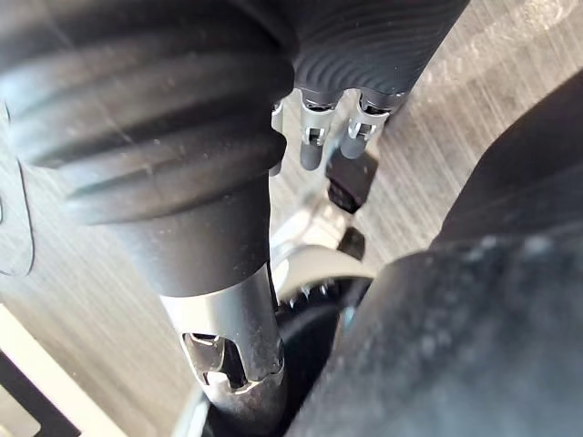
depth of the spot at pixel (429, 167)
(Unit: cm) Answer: About 53.1 cm.
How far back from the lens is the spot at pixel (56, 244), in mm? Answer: About 951 mm.
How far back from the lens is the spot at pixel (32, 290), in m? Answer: About 1.124 m.
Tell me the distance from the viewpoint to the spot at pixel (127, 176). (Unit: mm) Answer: About 48 mm.
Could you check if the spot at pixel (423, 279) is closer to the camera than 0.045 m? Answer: No.
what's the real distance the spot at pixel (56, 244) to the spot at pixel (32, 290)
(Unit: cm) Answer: About 36.4 cm.
